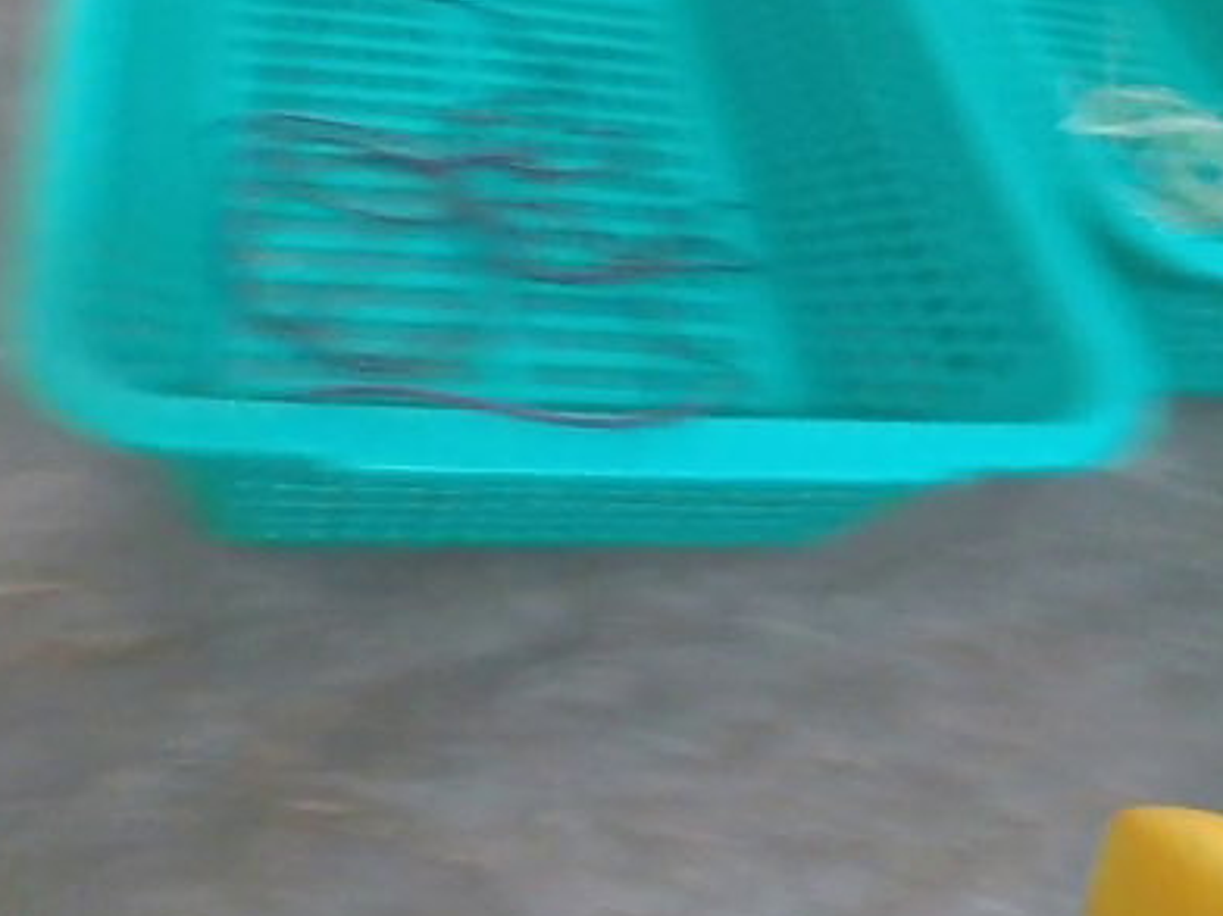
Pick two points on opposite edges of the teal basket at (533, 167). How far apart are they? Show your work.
Actual span ≈ 26.0 cm
Opposite edges: (45, 101), (999, 101)
Span in pixels = 999 - 45 = 954 px
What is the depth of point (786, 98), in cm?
44.4
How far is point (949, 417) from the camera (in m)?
0.344
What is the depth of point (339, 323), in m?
0.389
